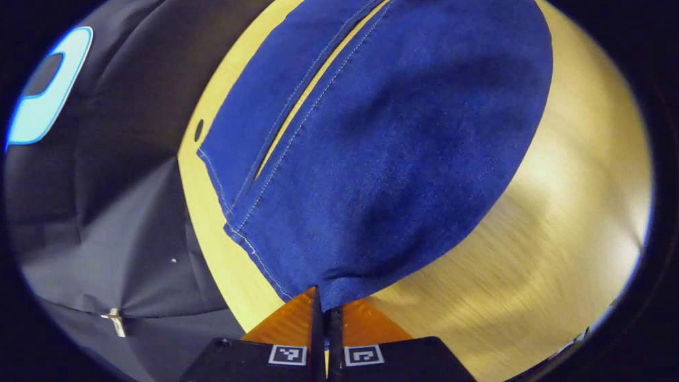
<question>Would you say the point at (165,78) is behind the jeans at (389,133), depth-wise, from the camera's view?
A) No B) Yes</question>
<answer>B)</answer>
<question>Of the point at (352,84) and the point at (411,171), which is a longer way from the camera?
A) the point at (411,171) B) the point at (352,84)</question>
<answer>B)</answer>
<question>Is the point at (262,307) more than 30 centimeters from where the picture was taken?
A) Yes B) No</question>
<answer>B)</answer>
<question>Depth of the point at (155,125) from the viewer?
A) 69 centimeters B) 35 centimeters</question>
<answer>B)</answer>
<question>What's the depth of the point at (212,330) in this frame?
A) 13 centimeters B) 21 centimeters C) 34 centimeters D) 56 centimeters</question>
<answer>C)</answer>
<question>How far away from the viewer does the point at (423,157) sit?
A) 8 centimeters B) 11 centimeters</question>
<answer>B)</answer>
